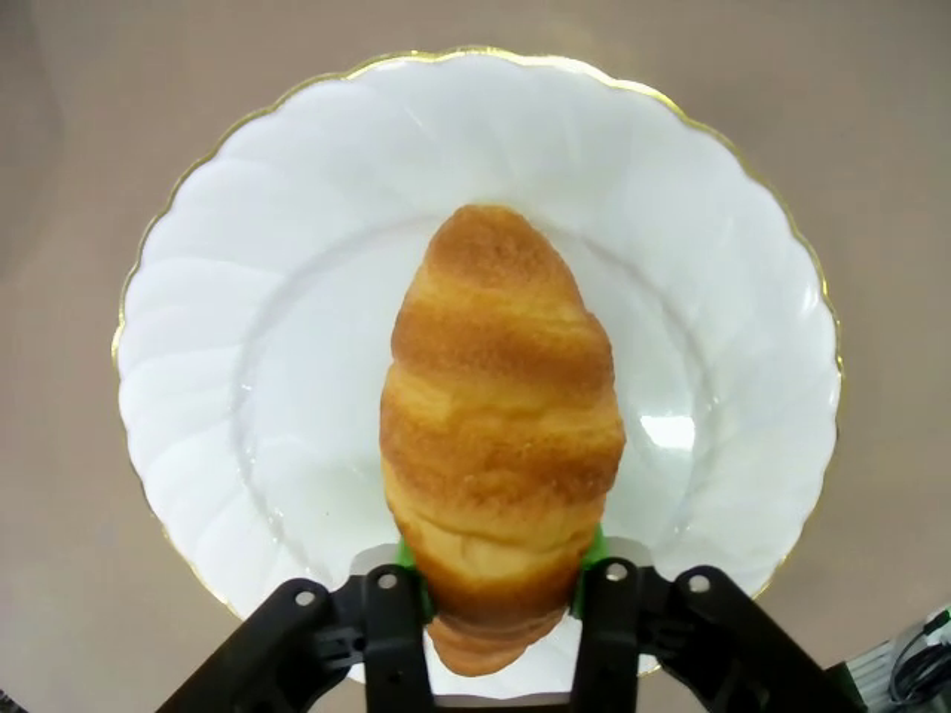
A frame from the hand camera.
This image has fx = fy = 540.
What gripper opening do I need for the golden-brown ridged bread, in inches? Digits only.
1.9
